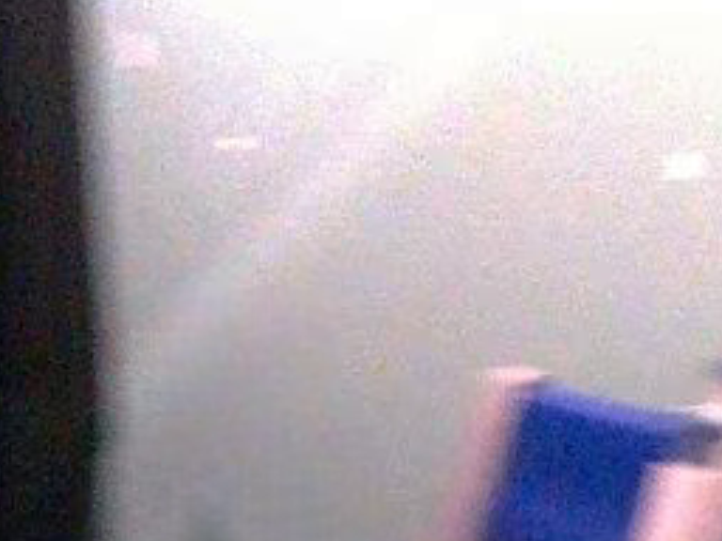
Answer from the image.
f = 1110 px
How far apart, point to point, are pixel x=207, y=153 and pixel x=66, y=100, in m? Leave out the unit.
0.229
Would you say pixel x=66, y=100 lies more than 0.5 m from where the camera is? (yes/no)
Yes.
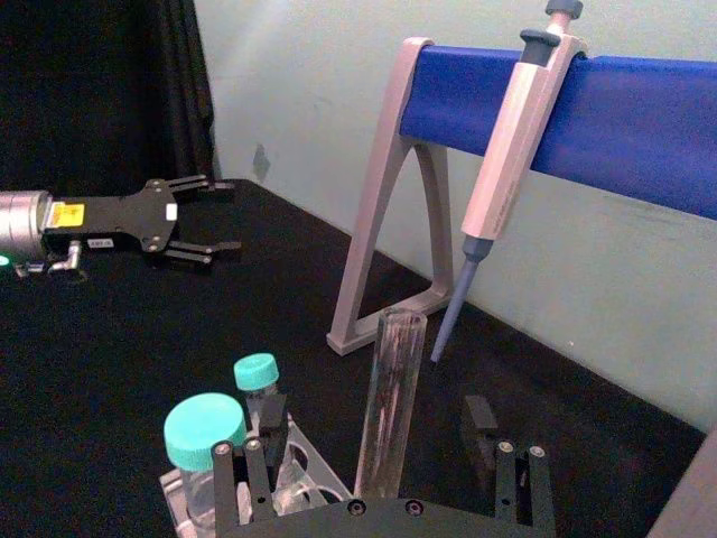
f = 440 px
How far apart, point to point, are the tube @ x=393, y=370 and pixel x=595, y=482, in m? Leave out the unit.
0.241
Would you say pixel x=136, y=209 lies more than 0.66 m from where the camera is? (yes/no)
No.
